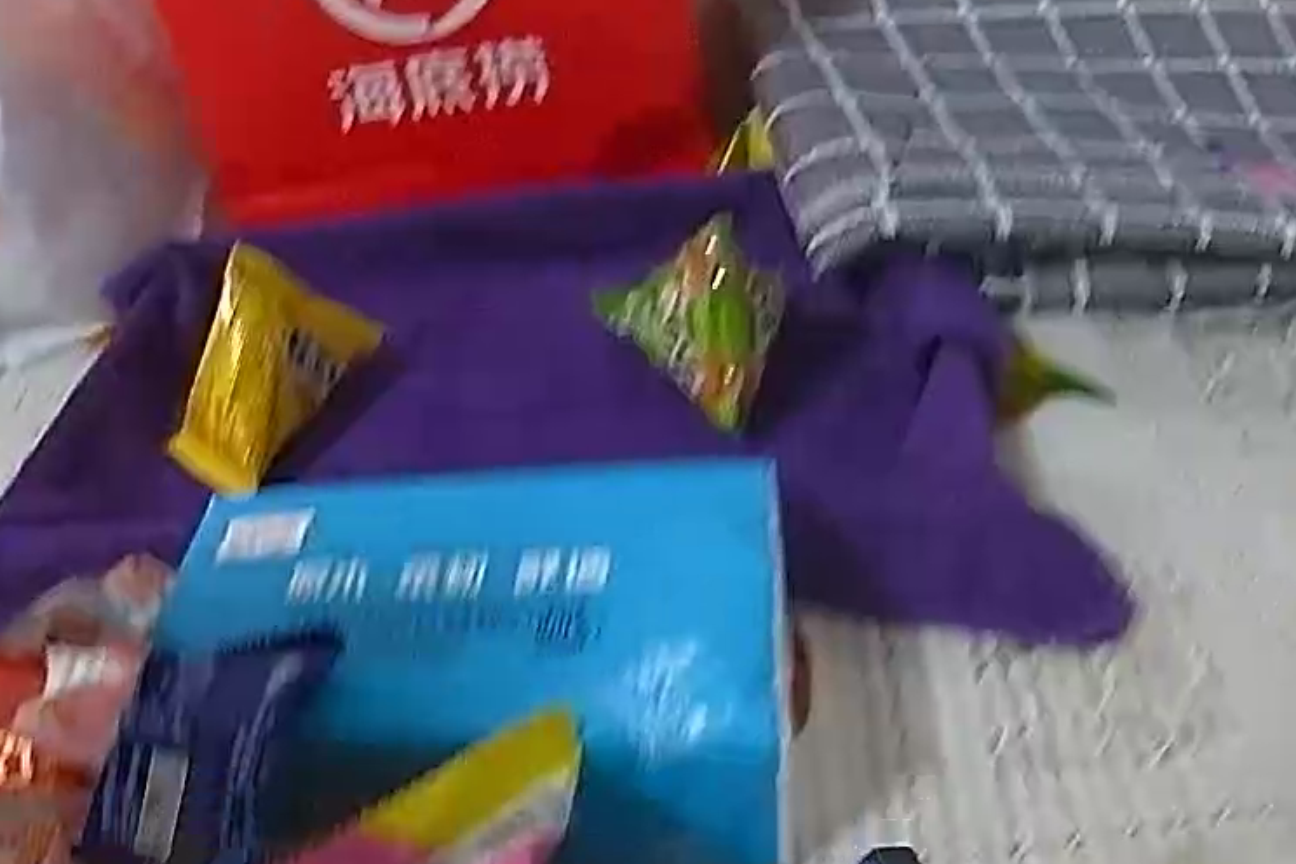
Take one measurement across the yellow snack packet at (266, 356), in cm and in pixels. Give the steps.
Physical size ≈ 8.4 cm
Edge pixels: (191, 474), (309, 289)
Apparent size = sqrt((309 - 191)^2 + (474 - 289)^2) = 219 px
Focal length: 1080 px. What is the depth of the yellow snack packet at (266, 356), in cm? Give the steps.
Depth = focal length * physical size / apparent size = 1080 * 8.4 / 219 = 41.4 cm
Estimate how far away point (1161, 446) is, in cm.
32.4
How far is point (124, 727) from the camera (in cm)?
23.0
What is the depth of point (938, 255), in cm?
36.0
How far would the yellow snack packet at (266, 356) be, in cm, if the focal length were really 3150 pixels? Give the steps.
Depth = focal length * physical size / apparent size = 3150 * 8.4 / 219 = 120.8 cm
